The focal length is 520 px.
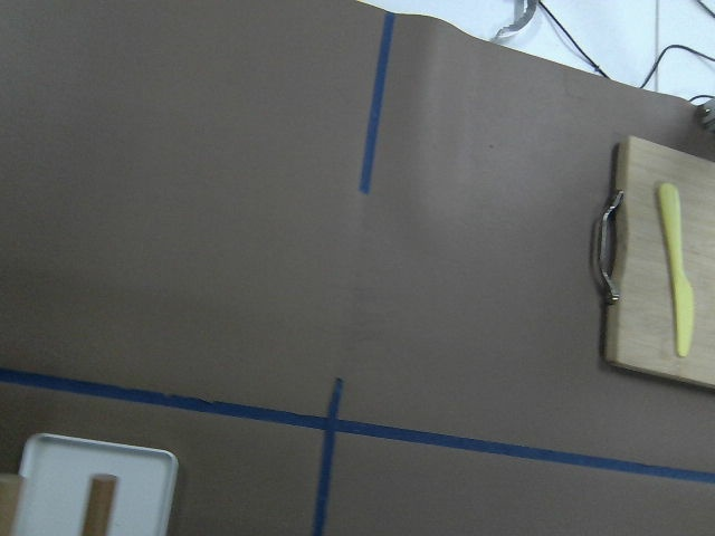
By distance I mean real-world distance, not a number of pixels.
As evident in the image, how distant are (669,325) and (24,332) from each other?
56.8cm

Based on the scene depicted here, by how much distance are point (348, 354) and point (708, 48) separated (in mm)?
709

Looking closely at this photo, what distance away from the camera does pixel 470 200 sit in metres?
0.499

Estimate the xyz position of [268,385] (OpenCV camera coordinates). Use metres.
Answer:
(-0.073, 0.094, 0.426)

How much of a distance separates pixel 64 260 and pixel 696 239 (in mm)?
592

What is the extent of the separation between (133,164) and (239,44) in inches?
5.87

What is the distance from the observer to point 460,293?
0.478m

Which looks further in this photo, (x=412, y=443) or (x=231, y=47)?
(x=231, y=47)

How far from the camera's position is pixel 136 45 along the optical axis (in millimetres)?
457

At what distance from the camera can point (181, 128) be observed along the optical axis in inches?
17.75

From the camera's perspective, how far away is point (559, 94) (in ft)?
1.788

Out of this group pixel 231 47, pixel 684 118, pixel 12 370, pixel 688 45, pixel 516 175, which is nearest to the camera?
pixel 12 370

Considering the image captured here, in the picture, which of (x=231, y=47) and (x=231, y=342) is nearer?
(x=231, y=342)

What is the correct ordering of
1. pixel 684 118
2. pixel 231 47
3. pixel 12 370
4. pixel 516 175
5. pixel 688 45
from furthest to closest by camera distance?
pixel 688 45, pixel 684 118, pixel 516 175, pixel 231 47, pixel 12 370

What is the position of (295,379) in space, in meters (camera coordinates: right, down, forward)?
(-0.052, 0.090, 0.432)

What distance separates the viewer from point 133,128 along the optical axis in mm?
442

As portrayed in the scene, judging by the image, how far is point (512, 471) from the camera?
0.456 m

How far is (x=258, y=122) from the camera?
1.533ft

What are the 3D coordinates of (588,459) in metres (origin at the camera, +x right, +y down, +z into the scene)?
(0.210, 0.172, 0.473)

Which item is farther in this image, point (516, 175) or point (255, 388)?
point (516, 175)

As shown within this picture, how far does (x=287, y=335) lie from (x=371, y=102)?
235 mm

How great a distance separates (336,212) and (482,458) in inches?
9.86

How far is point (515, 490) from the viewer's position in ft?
1.486
